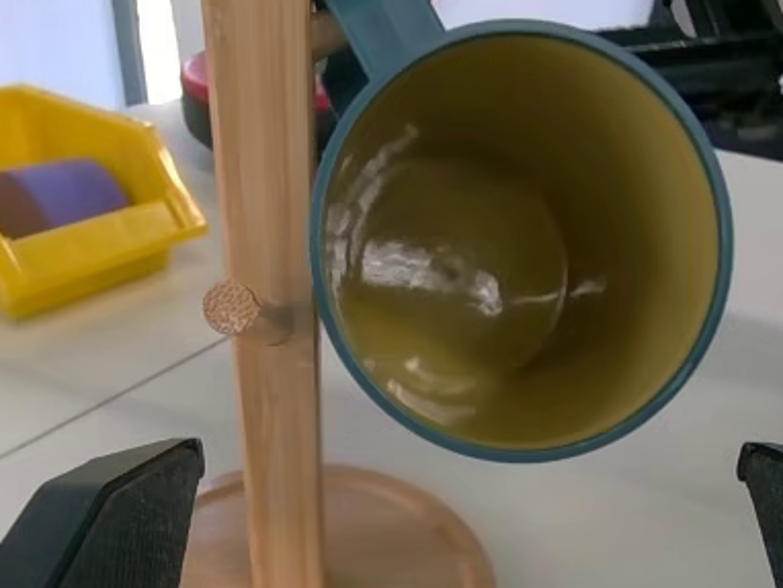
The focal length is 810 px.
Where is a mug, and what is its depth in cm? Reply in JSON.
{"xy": [523, 246], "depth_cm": 19.1}
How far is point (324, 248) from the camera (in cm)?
15.5
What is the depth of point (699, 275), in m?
0.146
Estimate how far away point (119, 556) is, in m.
0.076
